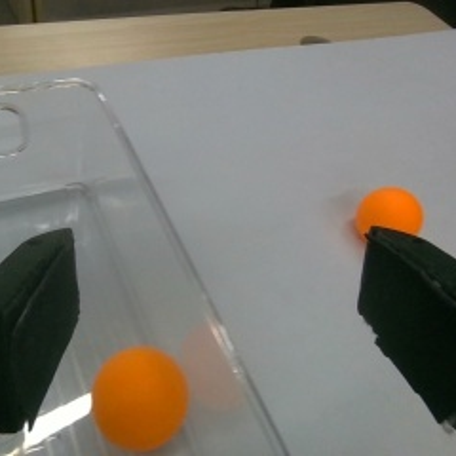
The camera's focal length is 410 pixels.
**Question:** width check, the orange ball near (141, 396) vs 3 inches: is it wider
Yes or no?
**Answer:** No.

